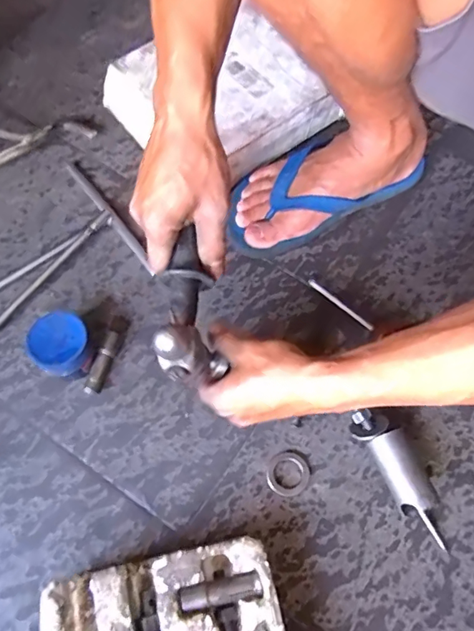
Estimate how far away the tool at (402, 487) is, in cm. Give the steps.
Opposite edges: (356, 411), (447, 551)
True size across the line of sight ≈ 16.3 cm
Apparent size = √((447 − 356)² + (551 − 411)²) = 167 px
Focal length ≈ 470 px
Depth = focal length × true size ÷ apparent size = 470 × 16.3 ÷ 167 = 45.9 cm
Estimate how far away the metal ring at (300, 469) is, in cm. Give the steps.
Opposite edges: (288, 450), (288, 498)
True size across the line of sight ≈ 4.8 cm
Apparent size = 498 − 450 = 48 px
Depth = focal length × true size ÷ apparent size = 470 × 4.8 ÷ 48 = 47.0 cm
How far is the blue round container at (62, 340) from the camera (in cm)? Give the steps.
Opposite edges: (59, 310), (59, 377)
True size across the line of sight ≈ 7.2 cm
Apparent size = 377 − 310 = 67 px
Depth = focal length × true size ÷ apparent size = 470 × 7.2 ÷ 67 = 50.5 cm
